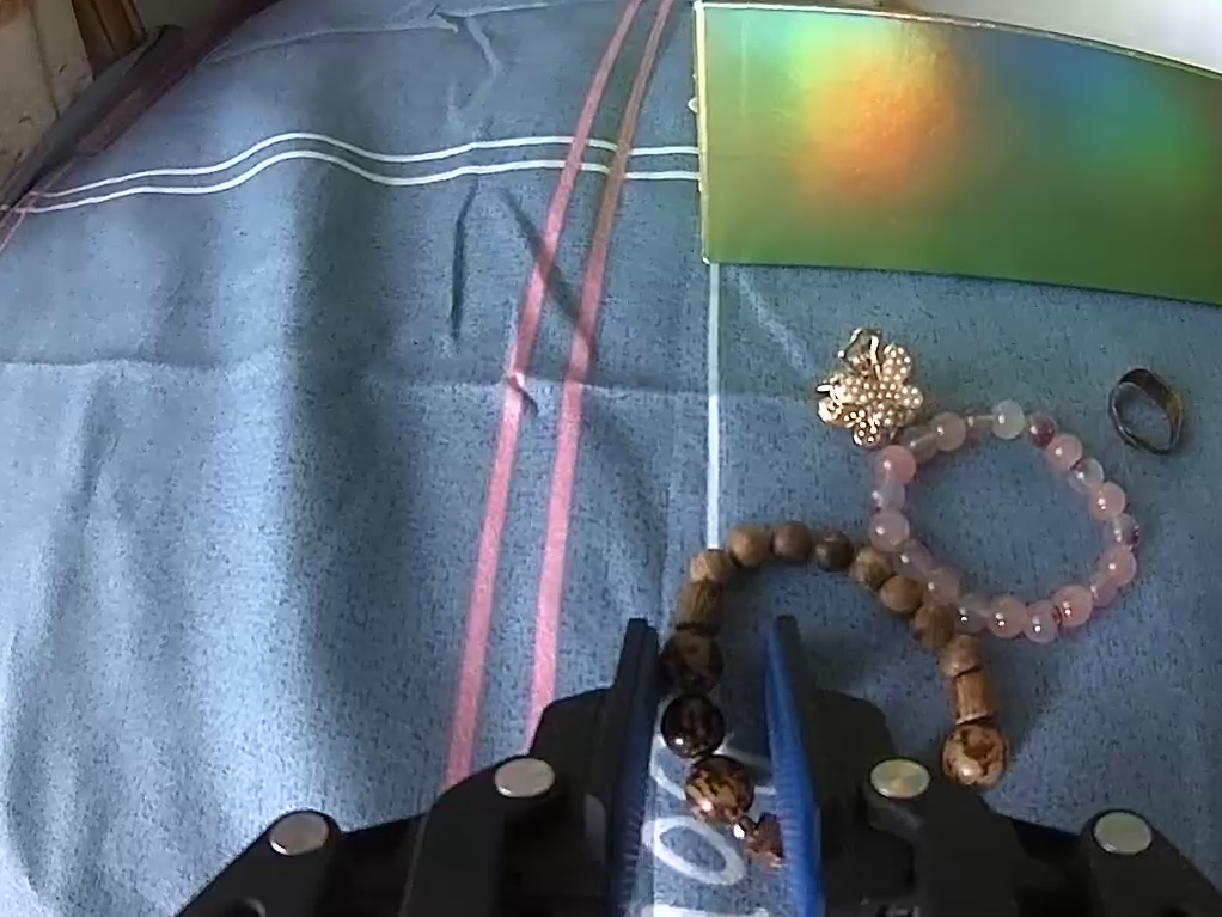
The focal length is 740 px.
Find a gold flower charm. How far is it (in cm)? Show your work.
Position in the image: (874, 398)
Endpoints: (847, 429), (903, 348)
Apparent span = sqrt((903 - 847)^2 + (429 - 348)^2) = 98 px
Physical span ≈ 2.1 cm
Distance = focal length * physical span / apparent span = 740 * 2.1 / 98 = 15.9 cm
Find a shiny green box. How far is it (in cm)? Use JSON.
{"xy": [928, 139], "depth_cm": 14.6}
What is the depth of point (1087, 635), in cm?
12.9
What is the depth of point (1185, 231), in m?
0.155
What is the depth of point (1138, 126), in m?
0.133
